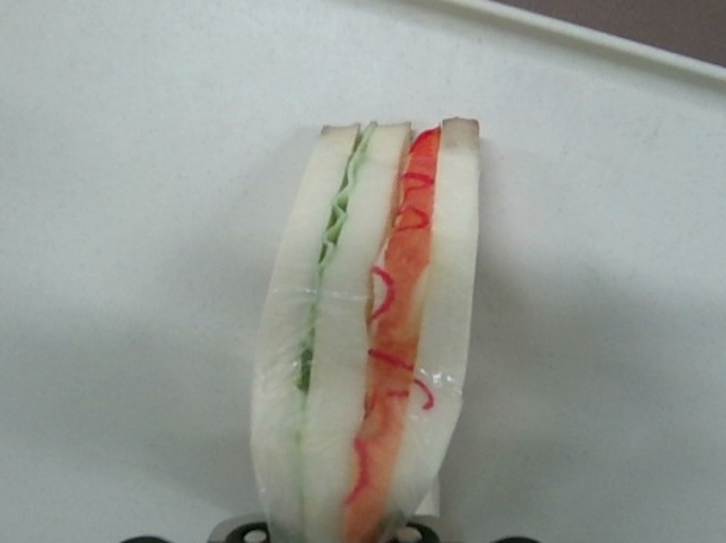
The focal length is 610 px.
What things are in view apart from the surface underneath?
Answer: I can see a wrapped sandwich with green and orange-red fillings, and the dark tips of a gripper at the bottom edge.
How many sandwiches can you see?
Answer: There is one sandwich.
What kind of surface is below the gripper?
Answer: A plain whitish surface with a raised rim
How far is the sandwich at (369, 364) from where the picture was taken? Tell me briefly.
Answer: Maybe 0.12 m.
